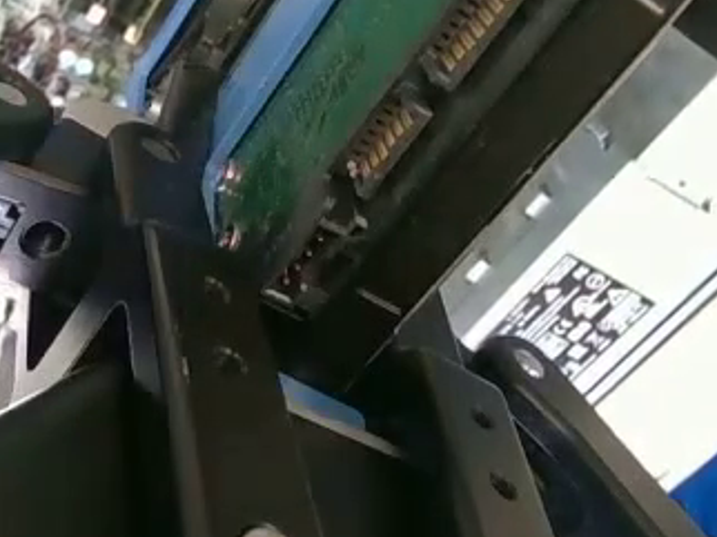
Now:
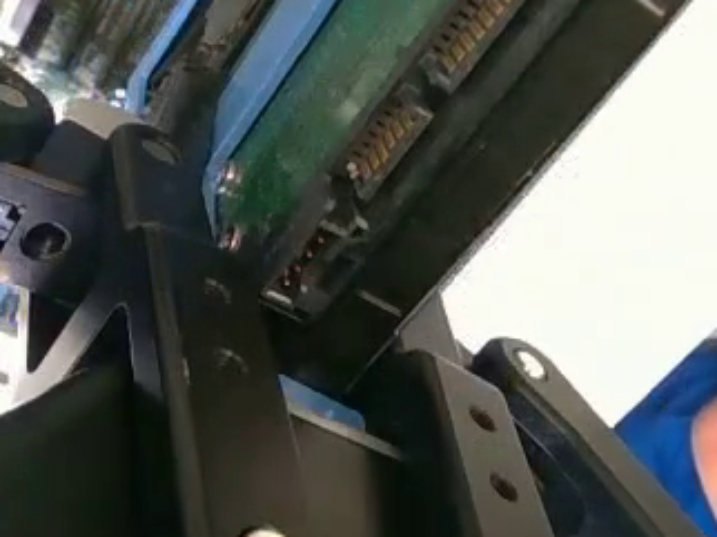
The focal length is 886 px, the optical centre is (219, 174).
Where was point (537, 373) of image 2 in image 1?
on the gripper
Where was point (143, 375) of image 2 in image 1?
on the gripper
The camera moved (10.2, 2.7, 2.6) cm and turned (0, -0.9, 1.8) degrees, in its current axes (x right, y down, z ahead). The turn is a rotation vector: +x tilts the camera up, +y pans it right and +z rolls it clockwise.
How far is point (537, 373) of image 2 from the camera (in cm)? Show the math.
In image 1: it moves with the camera, so can't triangulate
Estimated depth: about 11.9 cm
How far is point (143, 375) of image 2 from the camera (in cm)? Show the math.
In image 1: it moves with the camera, so can't triangulate
Estimated depth: about 8.3 cm
